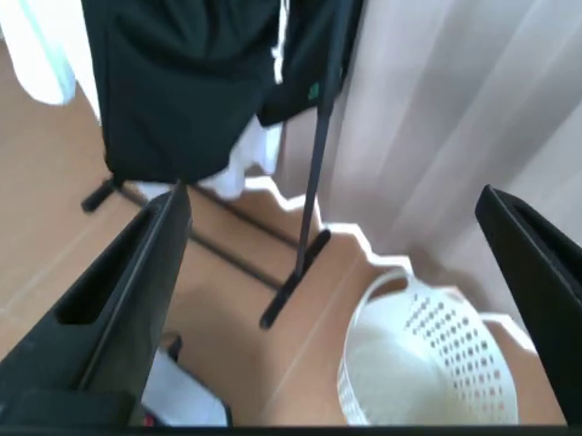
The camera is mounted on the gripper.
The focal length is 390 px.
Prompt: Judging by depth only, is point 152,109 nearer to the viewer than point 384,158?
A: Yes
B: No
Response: A: Yes

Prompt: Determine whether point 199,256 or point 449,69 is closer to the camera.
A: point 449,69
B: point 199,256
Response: A: point 449,69

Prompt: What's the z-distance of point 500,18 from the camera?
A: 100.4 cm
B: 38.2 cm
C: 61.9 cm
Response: C: 61.9 cm

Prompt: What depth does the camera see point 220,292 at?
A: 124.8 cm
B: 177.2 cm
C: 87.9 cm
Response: A: 124.8 cm

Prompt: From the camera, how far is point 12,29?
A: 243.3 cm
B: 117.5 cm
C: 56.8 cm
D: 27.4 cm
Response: C: 56.8 cm

